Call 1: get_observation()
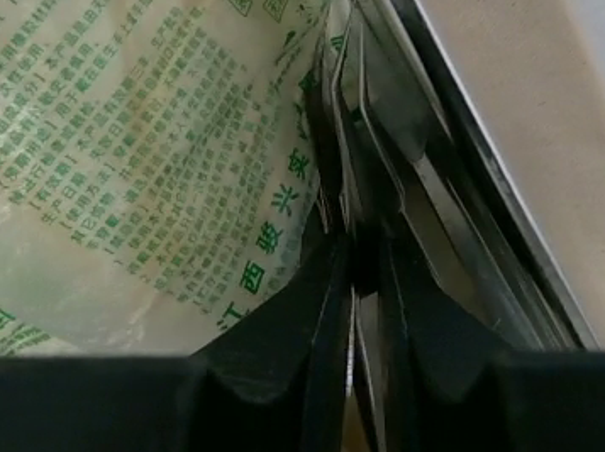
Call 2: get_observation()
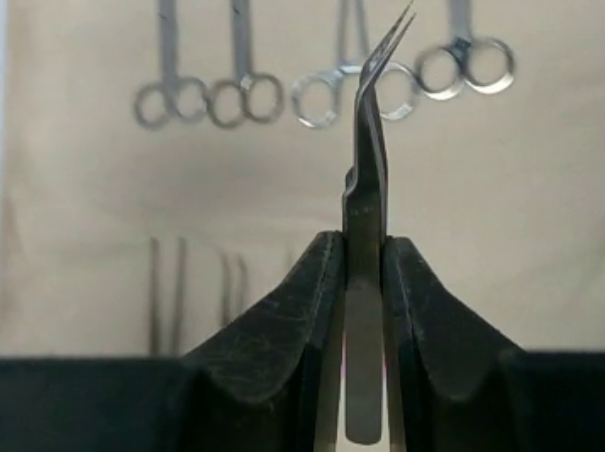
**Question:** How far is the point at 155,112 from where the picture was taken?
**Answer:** 16.6 inches.

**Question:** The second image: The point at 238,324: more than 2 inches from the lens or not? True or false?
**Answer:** true

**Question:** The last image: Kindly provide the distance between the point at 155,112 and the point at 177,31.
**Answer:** Best guess: 2.1 inches.

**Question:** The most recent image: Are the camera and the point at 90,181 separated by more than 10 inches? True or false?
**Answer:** true

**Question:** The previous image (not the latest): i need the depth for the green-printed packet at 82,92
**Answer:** 4.4 inches, roughly.

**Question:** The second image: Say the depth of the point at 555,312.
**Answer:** Approximately 12.7 inches.

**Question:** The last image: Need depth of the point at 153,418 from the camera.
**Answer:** Around 1.3 inches.

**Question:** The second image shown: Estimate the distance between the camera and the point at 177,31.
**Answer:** 16.5 inches.

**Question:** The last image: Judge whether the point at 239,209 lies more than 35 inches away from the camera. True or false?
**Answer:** false

